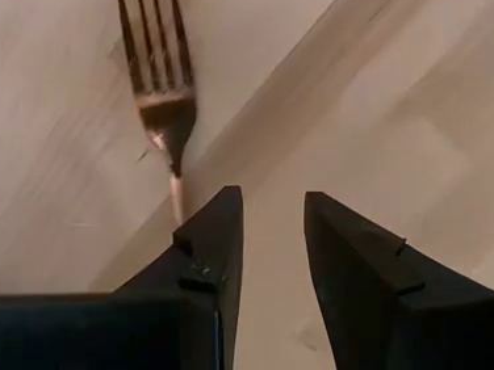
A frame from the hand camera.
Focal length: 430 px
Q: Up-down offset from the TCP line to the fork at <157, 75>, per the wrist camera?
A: up by 2.4 centimeters
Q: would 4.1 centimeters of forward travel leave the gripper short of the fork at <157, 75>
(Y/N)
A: Y
